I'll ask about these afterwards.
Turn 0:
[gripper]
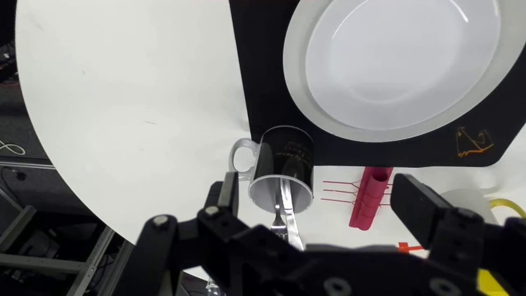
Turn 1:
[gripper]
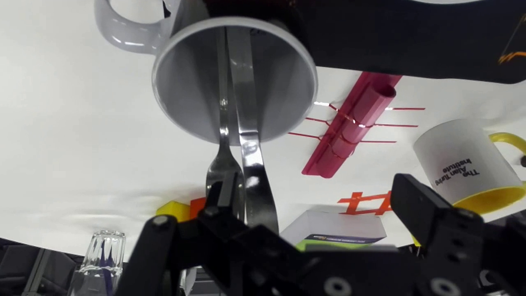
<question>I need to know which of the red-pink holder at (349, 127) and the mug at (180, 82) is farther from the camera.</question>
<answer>red-pink holder</answer>
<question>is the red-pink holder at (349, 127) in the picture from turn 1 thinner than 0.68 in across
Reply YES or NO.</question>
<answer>NO</answer>
